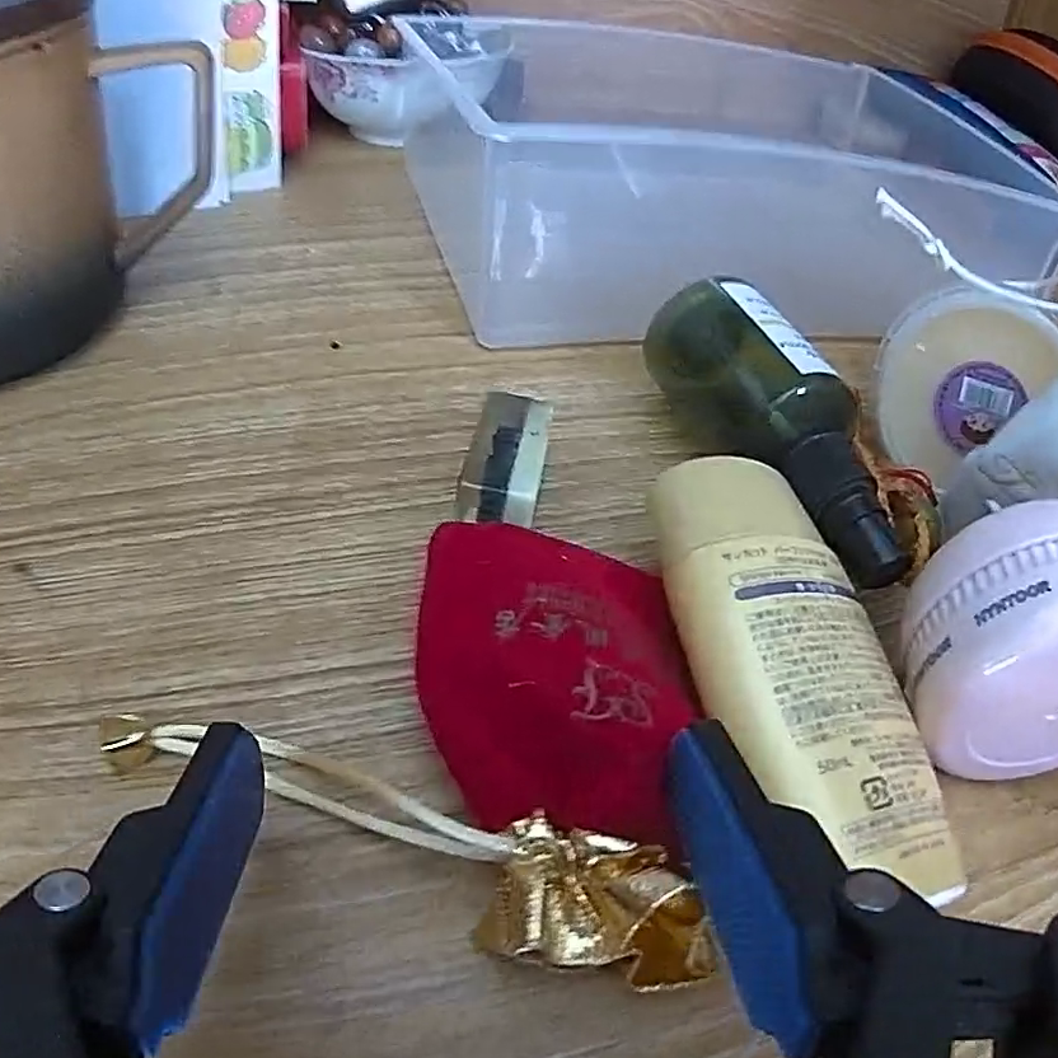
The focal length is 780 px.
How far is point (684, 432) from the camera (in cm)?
21.6
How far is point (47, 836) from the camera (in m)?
0.124
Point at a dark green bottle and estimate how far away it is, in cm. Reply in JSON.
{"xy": [724, 355], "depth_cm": 19.2}
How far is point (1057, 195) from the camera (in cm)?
23.1
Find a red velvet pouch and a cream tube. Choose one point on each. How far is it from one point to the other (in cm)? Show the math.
Red velvet pouch: pixel (555, 693), depth ≈ 12.4 cm
Cream tube: pixel (787, 659), depth ≈ 13.1 cm
Offset in the image plane ≈ 4.3 cm
Depth offset = 13.1 - 12.4 = 0.7 cm
Straight-line distance = √(offset in the image plane² + depth offset²) = √(4.3² + 0.7²) = 4.4 cm
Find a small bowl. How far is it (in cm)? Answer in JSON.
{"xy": [378, 97], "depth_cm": 30.9}
